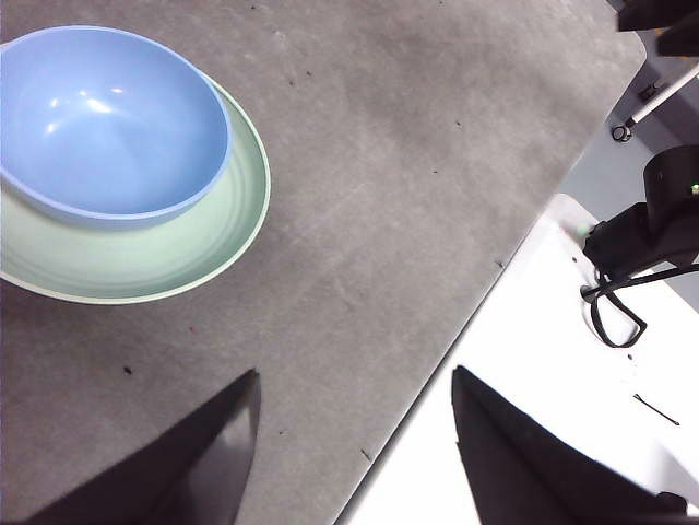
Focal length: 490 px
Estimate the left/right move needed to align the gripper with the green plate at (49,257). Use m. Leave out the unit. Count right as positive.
-0.168
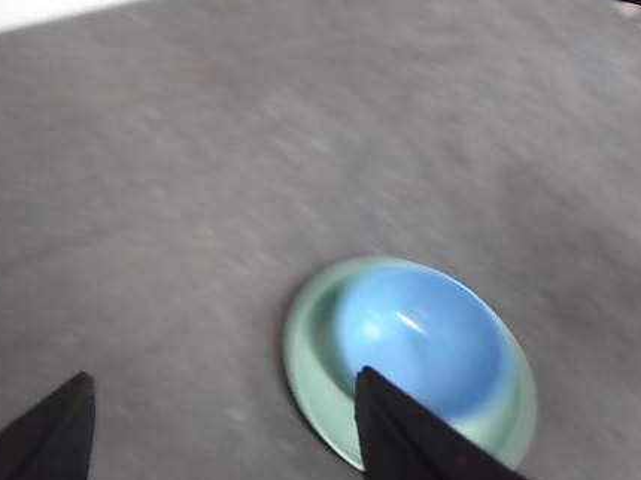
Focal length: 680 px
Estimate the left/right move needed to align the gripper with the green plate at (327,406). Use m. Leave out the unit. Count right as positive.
+0.077
